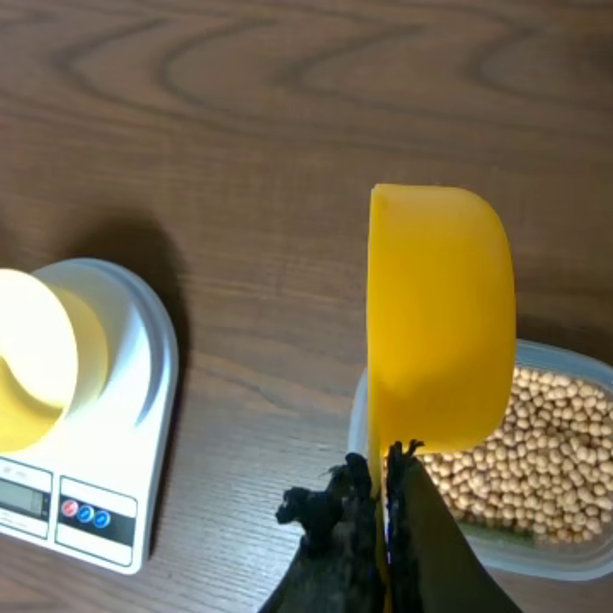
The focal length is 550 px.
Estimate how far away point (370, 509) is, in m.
0.078
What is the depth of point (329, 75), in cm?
40.0
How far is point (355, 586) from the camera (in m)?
0.061
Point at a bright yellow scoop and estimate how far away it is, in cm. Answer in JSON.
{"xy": [438, 338], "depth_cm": 10.0}
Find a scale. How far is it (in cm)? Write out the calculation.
Location: (63, 494)
Edge pixels: (48, 546), (134, 275)
Size in pixels = sqrt((134 - 48)^2 + (546 - 275)^2) = 284 px
Real size: about 21.9 cm
Distance = focal length * real size / size in pixels = 550 * 21.9 / 284 = 42.4 cm
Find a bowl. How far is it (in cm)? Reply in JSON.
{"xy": [569, 562], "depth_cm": 28.7}
